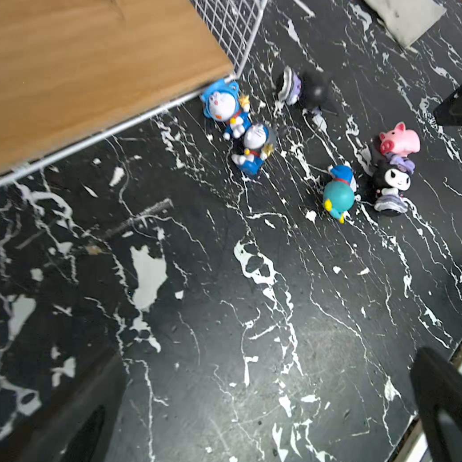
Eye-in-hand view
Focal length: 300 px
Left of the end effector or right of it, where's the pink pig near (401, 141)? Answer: right
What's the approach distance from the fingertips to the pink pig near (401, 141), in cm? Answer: 24.0
